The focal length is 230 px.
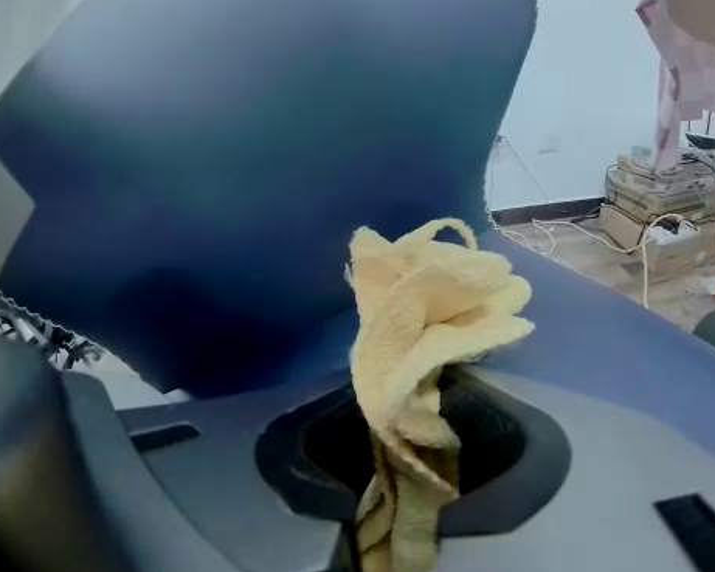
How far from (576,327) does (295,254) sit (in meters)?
0.193

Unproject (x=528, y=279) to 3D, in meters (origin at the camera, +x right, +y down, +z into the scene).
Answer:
(0.128, -0.001, 0.148)

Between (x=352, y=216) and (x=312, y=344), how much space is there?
4.13 inches

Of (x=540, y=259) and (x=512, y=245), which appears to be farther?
(x=512, y=245)

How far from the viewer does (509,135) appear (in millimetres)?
659

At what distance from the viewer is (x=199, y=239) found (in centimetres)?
14.1

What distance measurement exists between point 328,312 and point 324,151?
126mm

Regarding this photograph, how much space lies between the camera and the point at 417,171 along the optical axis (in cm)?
15.2

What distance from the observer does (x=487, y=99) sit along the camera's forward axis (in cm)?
12.5

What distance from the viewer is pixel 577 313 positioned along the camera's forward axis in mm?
112

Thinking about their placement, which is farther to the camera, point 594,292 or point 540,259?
point 540,259

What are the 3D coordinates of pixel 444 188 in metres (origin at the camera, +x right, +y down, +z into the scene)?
(0.068, -0.078, 0.168)

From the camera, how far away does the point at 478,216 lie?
0.196 metres

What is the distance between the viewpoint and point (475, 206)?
19.1 centimetres

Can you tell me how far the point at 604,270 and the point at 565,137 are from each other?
0.568 metres

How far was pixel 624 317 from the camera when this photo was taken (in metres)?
0.092

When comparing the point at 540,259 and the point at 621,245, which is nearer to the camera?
the point at 540,259
